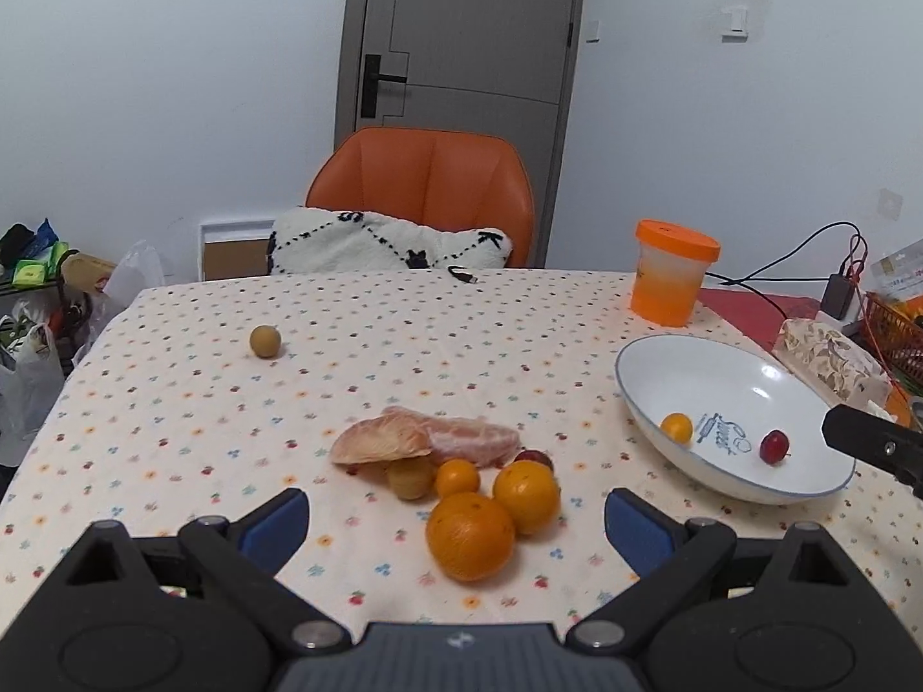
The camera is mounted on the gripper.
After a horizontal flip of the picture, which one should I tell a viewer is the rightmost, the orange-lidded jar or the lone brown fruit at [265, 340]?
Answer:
the lone brown fruit
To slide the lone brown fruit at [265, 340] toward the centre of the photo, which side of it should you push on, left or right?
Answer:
left
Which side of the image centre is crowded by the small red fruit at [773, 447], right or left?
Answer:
right
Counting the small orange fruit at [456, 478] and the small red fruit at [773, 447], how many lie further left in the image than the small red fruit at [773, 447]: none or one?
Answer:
one
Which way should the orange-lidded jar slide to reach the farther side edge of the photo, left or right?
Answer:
left
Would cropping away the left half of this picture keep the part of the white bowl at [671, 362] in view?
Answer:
yes
